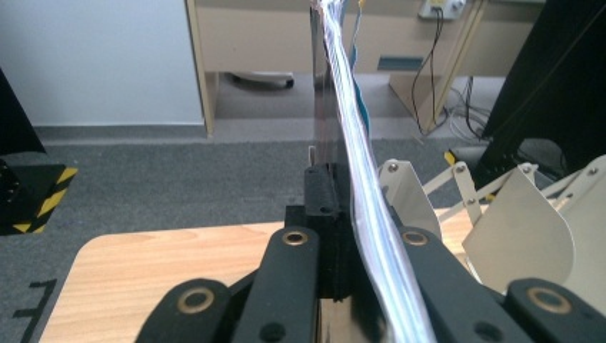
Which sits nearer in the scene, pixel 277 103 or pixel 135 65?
pixel 135 65

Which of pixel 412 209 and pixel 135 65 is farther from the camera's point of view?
pixel 135 65

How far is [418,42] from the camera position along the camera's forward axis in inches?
54.63

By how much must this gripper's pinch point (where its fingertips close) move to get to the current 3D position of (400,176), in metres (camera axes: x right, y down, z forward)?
(0.081, -0.001, 0.176)

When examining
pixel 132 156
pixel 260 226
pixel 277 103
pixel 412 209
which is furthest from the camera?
pixel 277 103

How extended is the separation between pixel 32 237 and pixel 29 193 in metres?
0.212

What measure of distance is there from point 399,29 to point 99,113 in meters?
1.383

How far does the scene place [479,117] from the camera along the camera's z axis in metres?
1.847

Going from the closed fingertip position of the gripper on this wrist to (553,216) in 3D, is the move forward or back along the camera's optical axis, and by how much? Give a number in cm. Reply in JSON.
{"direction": "forward", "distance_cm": 14.7}

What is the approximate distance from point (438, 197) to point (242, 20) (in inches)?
43.30

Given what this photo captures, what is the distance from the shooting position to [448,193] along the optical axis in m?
1.374

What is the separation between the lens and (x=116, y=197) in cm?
123.5

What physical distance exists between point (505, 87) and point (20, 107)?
6.485 feet

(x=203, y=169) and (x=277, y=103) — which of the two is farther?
(x=277, y=103)

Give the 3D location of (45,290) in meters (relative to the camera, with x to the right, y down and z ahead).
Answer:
(-0.793, 0.370, 0.947)

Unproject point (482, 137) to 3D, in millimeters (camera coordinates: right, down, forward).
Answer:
(892, -163, 1524)

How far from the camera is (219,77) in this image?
203.6cm

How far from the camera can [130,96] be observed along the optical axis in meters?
1.348

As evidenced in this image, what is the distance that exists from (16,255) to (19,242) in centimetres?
5.4

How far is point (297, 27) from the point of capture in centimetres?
126.8

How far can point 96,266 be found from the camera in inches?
13.53

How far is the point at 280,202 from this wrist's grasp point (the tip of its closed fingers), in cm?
119.2

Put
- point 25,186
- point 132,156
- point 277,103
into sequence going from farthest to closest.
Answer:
point 277,103 > point 132,156 > point 25,186

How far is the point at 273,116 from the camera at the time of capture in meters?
1.760

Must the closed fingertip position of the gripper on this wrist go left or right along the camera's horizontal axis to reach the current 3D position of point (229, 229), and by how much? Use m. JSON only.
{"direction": "left", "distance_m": 0.104}

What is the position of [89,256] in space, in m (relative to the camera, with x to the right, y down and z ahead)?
(-0.244, 0.098, 0.352)

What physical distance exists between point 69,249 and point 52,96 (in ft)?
2.255
